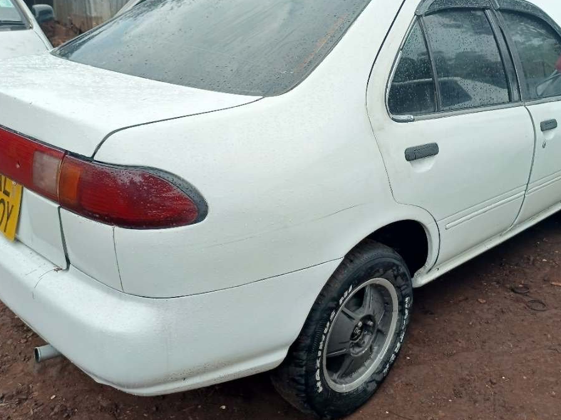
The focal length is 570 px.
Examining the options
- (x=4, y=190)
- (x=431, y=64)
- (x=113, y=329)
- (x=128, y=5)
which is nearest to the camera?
(x=113, y=329)

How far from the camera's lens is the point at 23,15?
4643 millimetres

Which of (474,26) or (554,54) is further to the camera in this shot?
(554,54)

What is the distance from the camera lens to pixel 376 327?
2329mm

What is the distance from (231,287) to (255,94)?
2.00ft

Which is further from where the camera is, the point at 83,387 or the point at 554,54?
the point at 554,54

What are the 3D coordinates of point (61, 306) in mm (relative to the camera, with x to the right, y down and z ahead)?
(-623, 274, 1654)

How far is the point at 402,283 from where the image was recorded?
2.28 meters

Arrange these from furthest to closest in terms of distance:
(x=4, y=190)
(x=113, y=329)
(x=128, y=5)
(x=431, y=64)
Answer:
(x=128, y=5) > (x=431, y=64) > (x=4, y=190) > (x=113, y=329)

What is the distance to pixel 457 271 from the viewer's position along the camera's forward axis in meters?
3.44

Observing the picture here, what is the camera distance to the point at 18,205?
5.93 ft

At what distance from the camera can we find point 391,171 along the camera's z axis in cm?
199

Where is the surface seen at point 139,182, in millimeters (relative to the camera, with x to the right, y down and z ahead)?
(-362, -71, 1481)

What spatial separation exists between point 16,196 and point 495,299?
248 centimetres

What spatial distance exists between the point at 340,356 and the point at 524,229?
1491 millimetres

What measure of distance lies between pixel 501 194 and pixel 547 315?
821mm

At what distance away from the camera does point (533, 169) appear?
283cm

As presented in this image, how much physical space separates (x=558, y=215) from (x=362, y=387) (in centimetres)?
278

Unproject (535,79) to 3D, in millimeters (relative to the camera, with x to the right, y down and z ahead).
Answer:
(1334, -685, 2903)

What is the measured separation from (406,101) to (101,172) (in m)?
1.16

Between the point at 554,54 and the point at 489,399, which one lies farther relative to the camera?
the point at 554,54

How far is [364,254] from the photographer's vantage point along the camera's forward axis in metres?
2.04

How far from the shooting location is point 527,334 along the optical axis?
9.25ft
